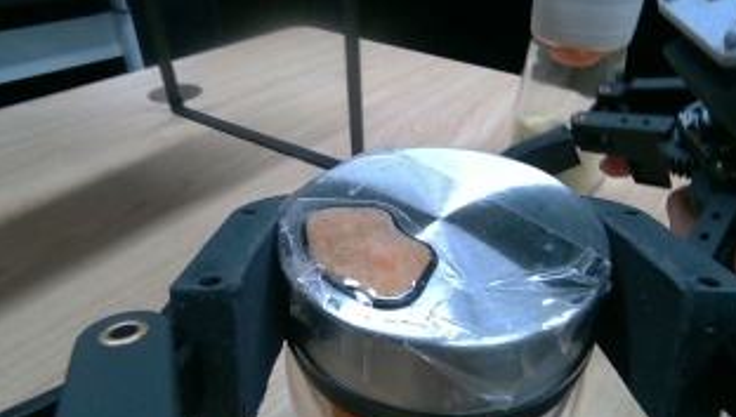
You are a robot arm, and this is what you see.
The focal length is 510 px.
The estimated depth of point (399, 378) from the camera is seven centimetres.
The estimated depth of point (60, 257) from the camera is twenty-seven centimetres.
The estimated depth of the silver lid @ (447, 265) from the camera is eight centimetres.
